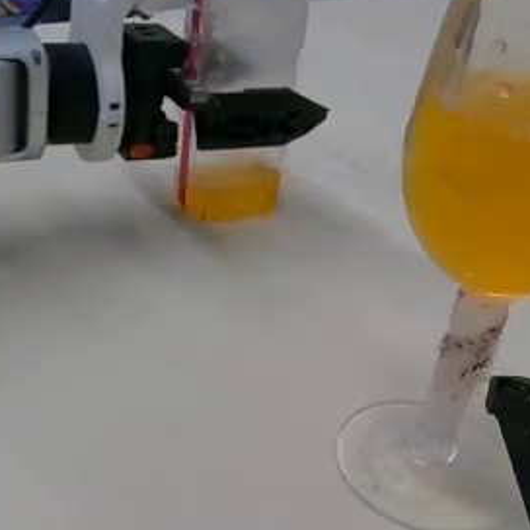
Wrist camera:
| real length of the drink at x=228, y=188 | 6 centimeters |
